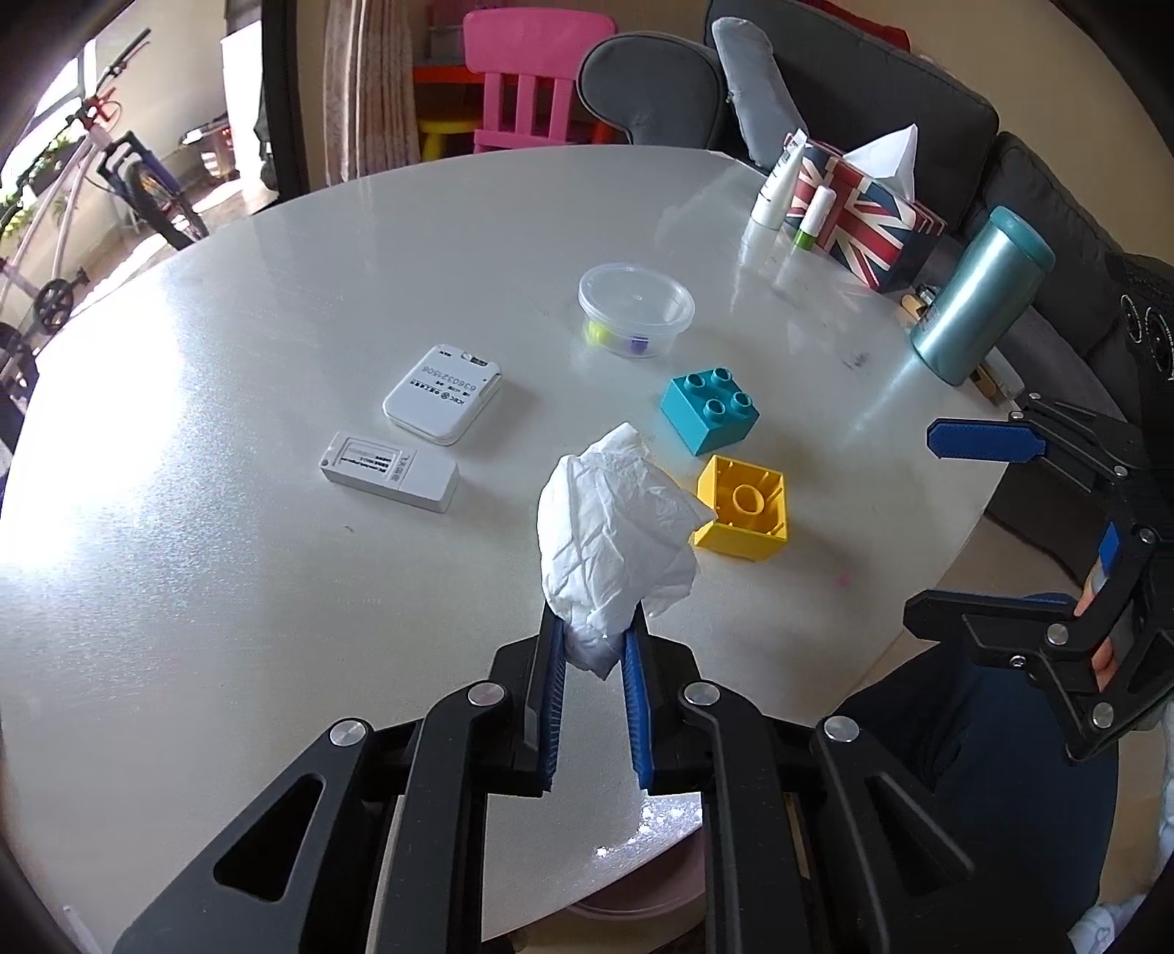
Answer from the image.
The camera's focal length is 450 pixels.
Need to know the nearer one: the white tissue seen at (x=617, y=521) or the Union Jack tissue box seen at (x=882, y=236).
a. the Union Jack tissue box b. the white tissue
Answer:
b. the white tissue
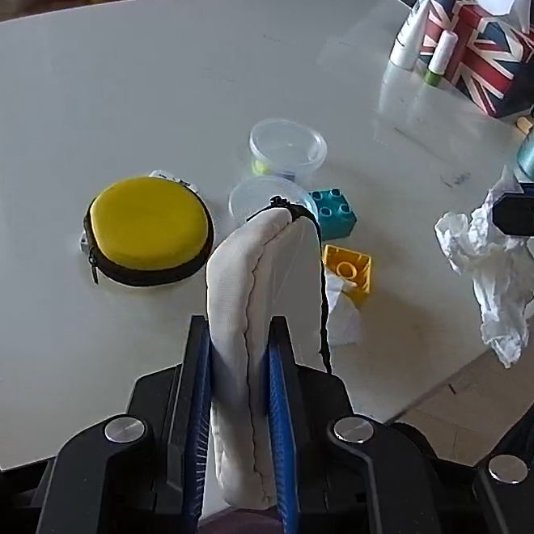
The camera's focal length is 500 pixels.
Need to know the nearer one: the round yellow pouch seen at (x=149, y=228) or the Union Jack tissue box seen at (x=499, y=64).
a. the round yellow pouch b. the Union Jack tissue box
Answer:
a. the round yellow pouch
